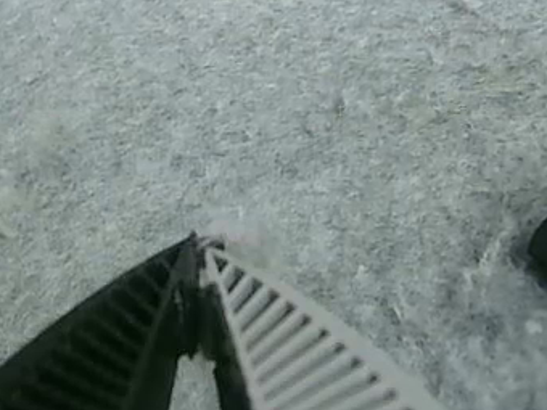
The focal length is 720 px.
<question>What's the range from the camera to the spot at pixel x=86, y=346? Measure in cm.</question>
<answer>10.2 cm</answer>
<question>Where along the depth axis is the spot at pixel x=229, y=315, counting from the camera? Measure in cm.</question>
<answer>11.3 cm</answer>
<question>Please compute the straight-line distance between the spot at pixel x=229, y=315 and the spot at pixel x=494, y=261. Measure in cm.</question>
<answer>13.7 cm</answer>
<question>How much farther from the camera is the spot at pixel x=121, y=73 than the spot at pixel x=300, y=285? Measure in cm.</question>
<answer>10.1 cm</answer>
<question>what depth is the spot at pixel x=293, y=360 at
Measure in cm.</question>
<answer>10.1 cm</answer>
